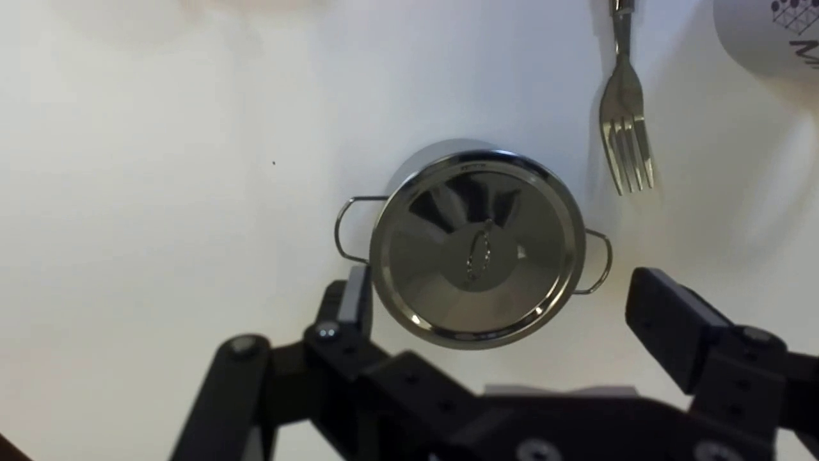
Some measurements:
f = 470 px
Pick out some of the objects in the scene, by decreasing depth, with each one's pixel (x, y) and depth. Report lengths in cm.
1. silver fork: [624, 133]; 26.1 cm
2. silver metal pot: [475, 244]; 21.8 cm

